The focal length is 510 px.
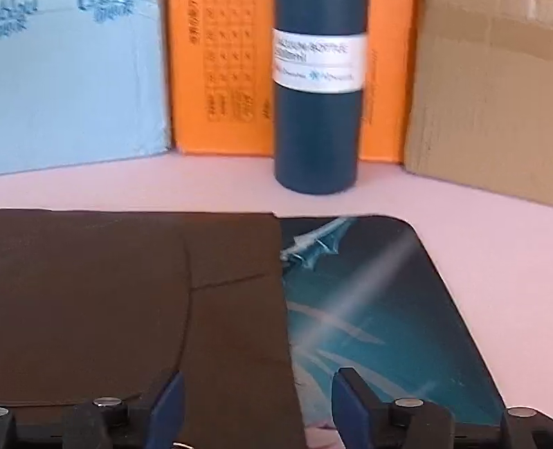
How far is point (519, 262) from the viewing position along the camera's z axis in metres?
0.32

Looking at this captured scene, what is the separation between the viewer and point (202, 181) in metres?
0.41

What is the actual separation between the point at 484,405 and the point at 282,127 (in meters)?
0.24

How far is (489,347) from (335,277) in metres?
0.10

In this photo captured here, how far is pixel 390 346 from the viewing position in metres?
0.25

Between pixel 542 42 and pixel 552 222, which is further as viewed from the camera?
pixel 552 222

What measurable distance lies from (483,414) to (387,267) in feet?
0.39

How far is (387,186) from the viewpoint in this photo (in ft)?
1.33

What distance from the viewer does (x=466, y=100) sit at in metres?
0.37

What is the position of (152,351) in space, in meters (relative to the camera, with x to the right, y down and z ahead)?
(-0.055, 0.056, 0.220)

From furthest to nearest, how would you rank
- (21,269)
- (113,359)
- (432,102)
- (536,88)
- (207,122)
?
(207,122)
(432,102)
(536,88)
(21,269)
(113,359)

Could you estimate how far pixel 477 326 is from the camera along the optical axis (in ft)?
0.86

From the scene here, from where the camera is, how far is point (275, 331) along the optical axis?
23.0 centimetres

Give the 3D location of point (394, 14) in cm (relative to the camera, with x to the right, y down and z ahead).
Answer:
(9.4, -16.7, 38.0)

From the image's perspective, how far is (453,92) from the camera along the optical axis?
374 mm

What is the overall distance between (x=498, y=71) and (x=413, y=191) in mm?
116

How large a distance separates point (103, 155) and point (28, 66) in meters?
0.10

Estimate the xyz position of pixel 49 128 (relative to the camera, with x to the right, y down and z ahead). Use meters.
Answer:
(-0.195, -0.085, 0.413)

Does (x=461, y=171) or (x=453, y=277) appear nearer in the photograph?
(x=453, y=277)

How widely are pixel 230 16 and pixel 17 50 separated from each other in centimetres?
17.7

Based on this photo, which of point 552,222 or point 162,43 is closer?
point 552,222

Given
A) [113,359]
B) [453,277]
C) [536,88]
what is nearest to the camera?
[113,359]

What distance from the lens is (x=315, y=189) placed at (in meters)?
0.39
